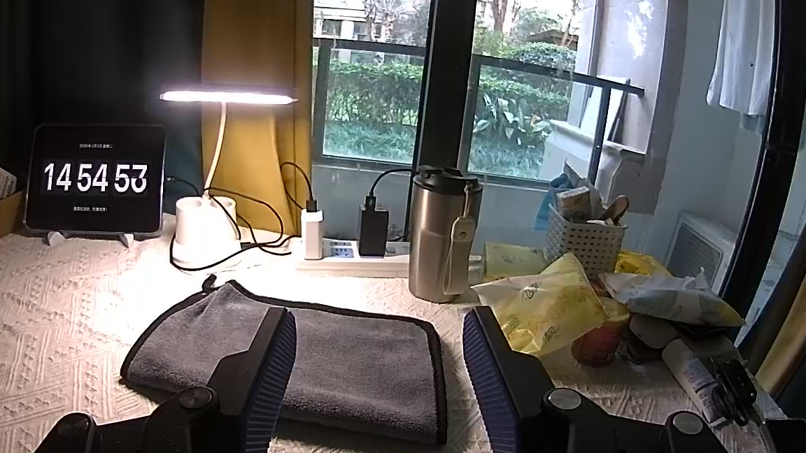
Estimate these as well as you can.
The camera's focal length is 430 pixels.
Q: relative to the clock tablet, is the steel tumbler left or right in the picture?
A: Right.
Q: Quick one: the steel tumbler wider than 2in? Answer yes or no.
A: Yes.
